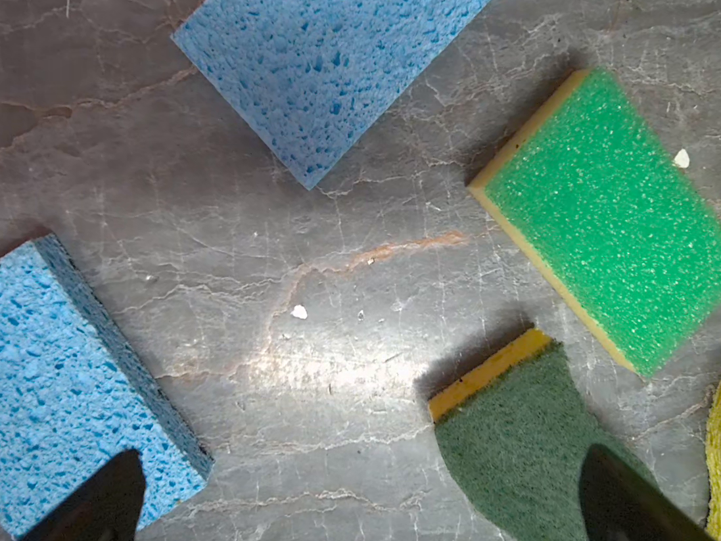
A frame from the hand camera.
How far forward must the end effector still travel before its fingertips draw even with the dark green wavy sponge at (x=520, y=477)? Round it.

6 cm

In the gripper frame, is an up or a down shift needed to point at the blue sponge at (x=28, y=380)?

down

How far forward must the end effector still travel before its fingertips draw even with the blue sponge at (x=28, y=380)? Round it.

7 cm

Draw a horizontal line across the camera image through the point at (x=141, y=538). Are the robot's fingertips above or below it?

above

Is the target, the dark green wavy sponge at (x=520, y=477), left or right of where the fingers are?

right

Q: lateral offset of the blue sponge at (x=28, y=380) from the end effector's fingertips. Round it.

13 cm to the left

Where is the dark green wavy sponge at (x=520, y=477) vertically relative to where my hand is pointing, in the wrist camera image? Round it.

10 cm down

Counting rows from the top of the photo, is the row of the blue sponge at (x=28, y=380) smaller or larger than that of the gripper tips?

smaller

